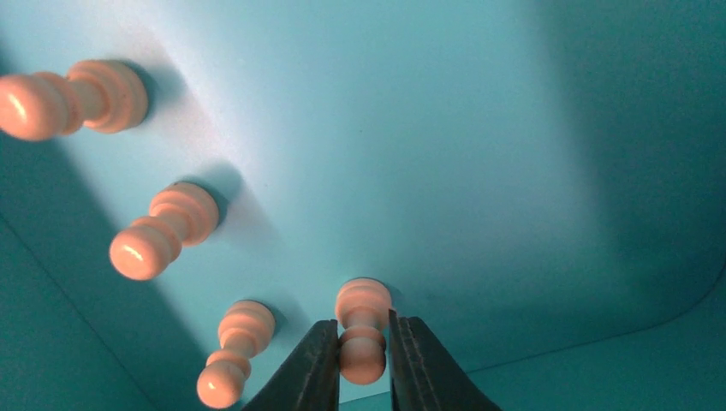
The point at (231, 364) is 2 centimeters above the work surface.
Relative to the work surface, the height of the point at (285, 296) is 0 centimeters.
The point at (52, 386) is 2 centimeters above the work surface.
